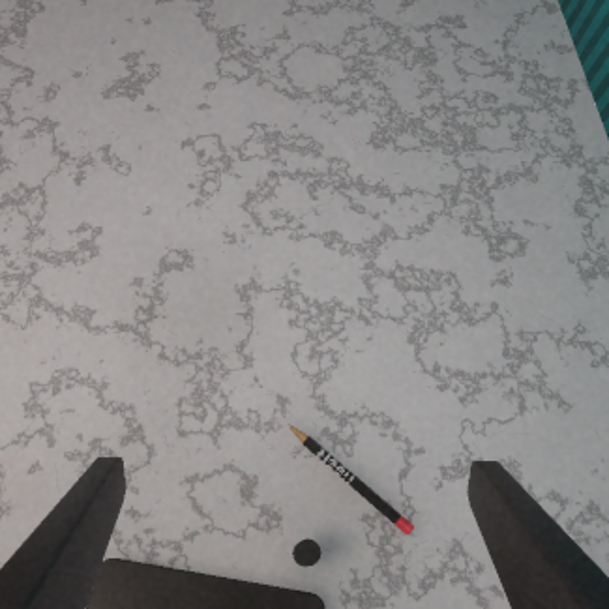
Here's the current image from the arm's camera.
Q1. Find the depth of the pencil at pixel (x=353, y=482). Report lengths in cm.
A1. It's roughly 37.8 centimeters from the lens.

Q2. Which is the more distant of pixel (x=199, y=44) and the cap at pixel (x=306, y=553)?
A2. Pixel (x=199, y=44), I'd say.

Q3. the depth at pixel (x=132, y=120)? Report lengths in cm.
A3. The camera is 51.5 centimeters from pixel (x=132, y=120).

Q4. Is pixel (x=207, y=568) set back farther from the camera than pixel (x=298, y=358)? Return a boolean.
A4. False

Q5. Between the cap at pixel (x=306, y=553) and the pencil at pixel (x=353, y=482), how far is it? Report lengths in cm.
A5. I'd say 6.2 centimeters.

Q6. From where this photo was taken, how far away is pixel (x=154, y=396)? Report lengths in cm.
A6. Close to 40.0 centimeters.

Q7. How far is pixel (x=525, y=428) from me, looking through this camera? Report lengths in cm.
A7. Maybe 41.5 centimeters.

